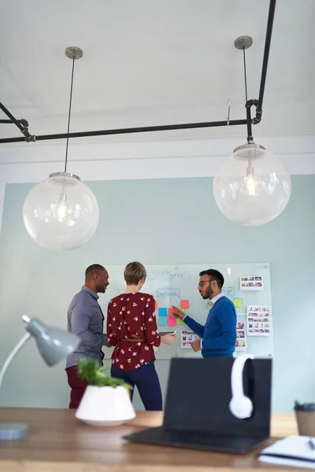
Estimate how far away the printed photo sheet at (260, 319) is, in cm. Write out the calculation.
Edge pixels: (259, 305), (259, 336)
Actual size parallel to the image plane ~ 27.7 cm
Apparent size = 336 - 305 = 31 px
Focal length ~ 410 px
Distance = focal length * actual size / apparent size = 410 * 27.7 / 31 = 366.4 cm
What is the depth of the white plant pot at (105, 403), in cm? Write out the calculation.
Edge pixels: (75, 413), (135, 413)
Actual size parallel to the image plane ~ 19.0 cm
Apparent size = 135 - 75 = 60 px
Distance = focal length * actual size / apparent size = 410 * 19.0 / 60 = 129.8 cm
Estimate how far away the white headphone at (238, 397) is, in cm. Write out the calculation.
Edge pixels: (241, 355), (241, 419)
Actual size parallel to the image plane ~ 18.1 cm
Apparent size = 419 - 355 = 64 px
Distance = focal length * actual size / apparent size = 410 * 18.1 / 64 = 116.0 cm
